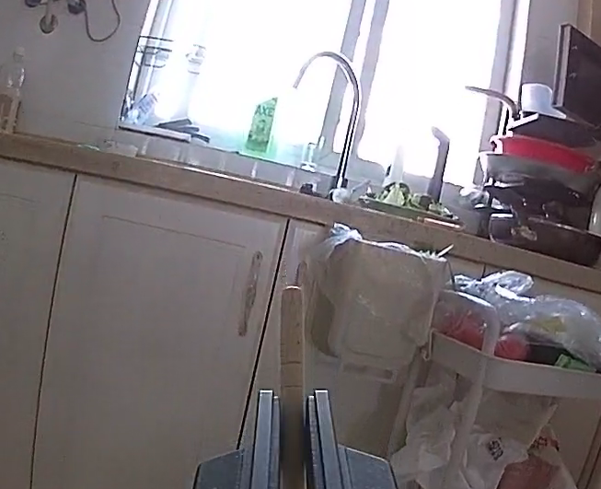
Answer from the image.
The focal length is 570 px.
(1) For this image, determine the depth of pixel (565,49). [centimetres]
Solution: 130.8 cm
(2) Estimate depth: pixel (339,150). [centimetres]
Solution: 153.4 cm
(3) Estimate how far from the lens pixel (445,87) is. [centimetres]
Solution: 165.5 cm
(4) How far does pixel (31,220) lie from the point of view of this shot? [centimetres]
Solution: 90.4 cm
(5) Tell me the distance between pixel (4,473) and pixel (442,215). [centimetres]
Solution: 99.7 cm
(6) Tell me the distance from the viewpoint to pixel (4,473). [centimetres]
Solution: 91.7 cm
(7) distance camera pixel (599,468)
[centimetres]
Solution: 85.6 cm
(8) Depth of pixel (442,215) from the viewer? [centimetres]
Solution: 109.4 cm
